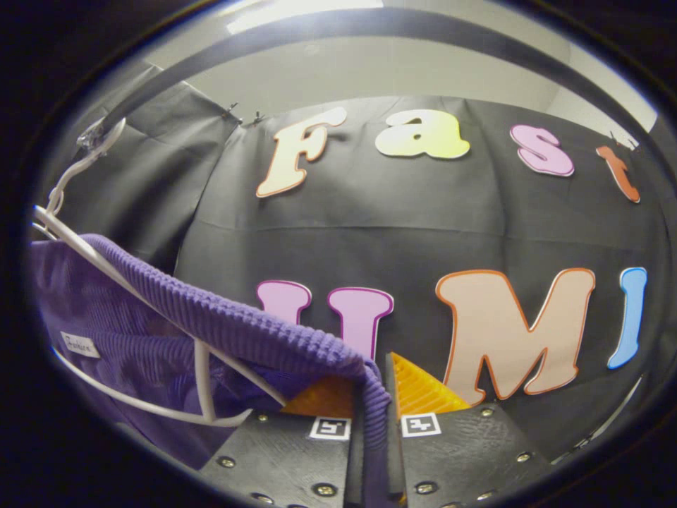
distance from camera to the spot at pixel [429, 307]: 37.1 cm.
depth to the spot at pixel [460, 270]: 36.4 cm.
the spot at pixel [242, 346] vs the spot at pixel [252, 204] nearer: The spot at pixel [242, 346].
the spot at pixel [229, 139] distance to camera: 78.0 cm.
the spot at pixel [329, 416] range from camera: 7.0 cm.
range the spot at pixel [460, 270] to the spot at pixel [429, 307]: 9.5 cm.
